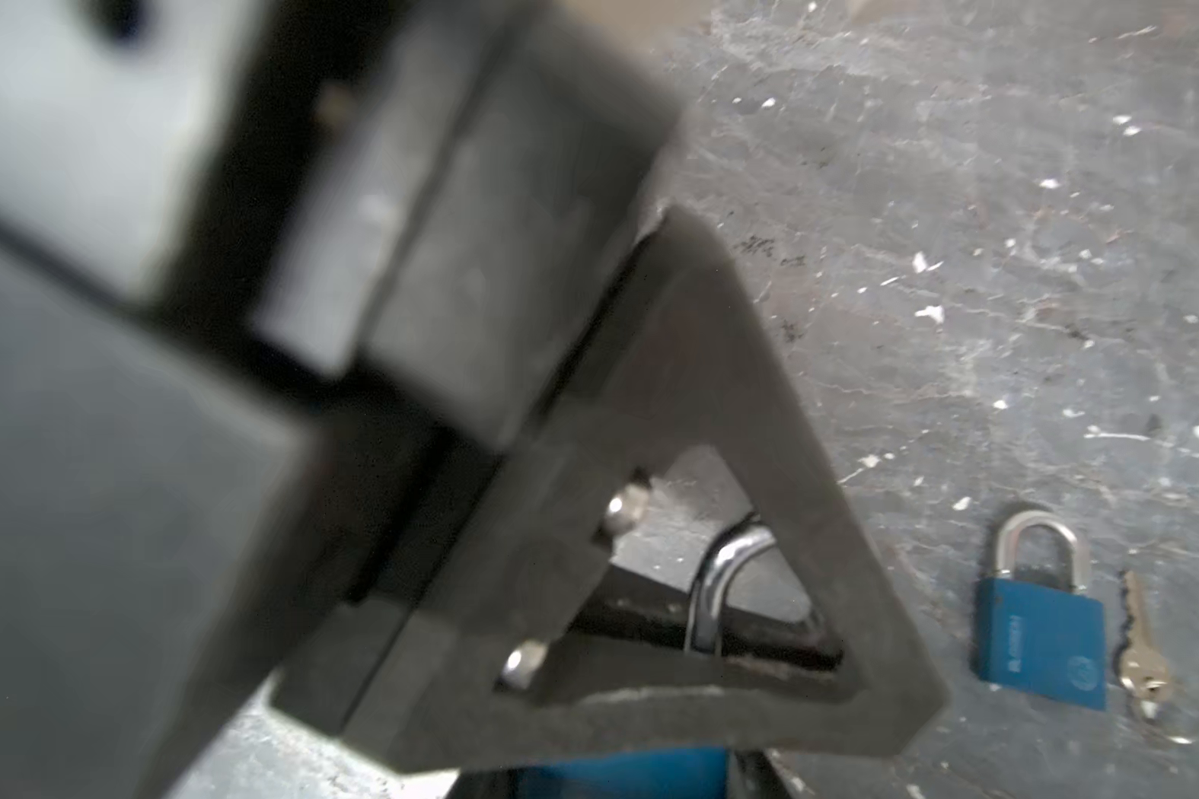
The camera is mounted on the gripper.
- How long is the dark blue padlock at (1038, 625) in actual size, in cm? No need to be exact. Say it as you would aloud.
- Seven centimetres
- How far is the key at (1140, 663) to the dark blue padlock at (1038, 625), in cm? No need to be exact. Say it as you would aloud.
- Four centimetres
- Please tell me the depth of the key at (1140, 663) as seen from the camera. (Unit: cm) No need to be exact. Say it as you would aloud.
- Eighteen centimetres
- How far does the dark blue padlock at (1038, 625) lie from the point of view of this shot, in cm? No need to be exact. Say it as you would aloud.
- Eighteen centimetres
